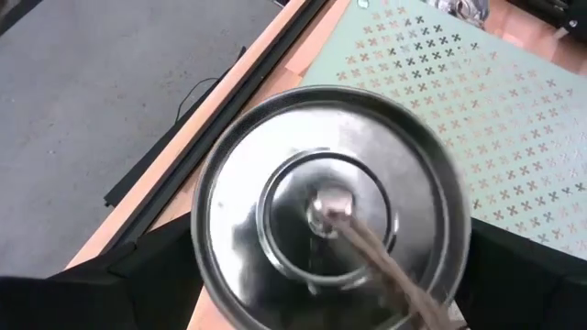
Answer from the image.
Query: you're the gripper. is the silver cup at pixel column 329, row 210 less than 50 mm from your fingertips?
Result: Yes
